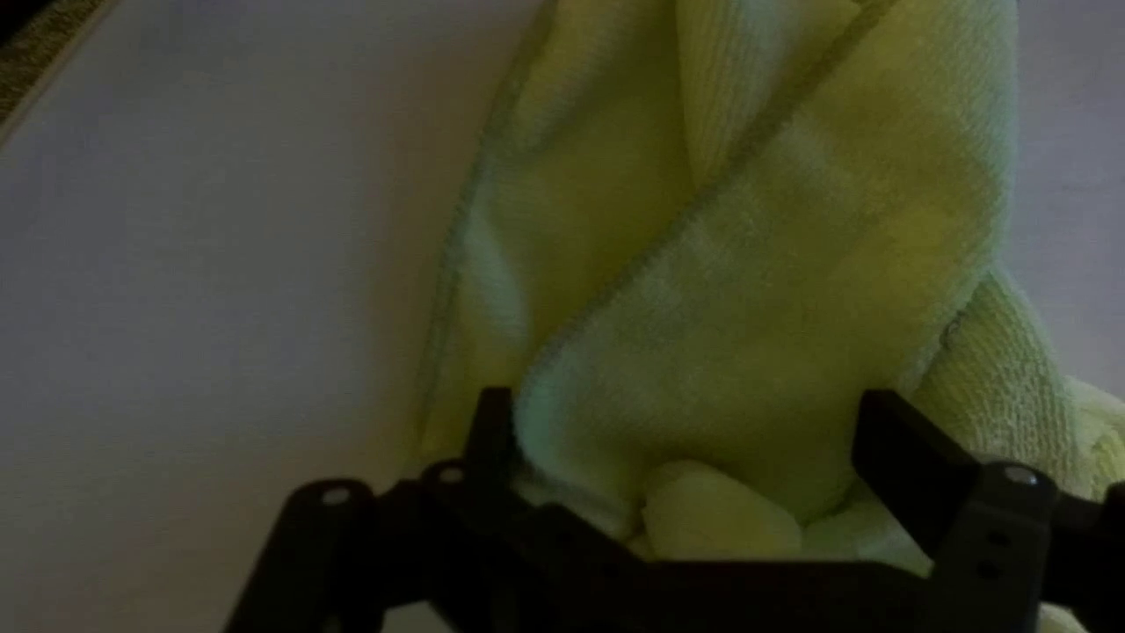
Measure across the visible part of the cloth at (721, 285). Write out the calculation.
True size ~ 14.1 cm
Endpoints: (439, 285), (1013, 285)
Apparent size = 1013 - 439 = 574 px
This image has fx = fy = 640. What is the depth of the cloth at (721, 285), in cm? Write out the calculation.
Depth = focal length * true size / apparent size = 640 * 14.1 / 574 = 15.7 cm
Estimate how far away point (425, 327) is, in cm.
17.0
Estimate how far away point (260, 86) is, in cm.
15.4
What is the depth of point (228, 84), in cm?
15.2
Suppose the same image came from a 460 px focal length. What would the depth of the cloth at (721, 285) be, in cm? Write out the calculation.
Depth = focal length * true size / apparent size = 460 * 14.1 / 574 = 11.3 cm
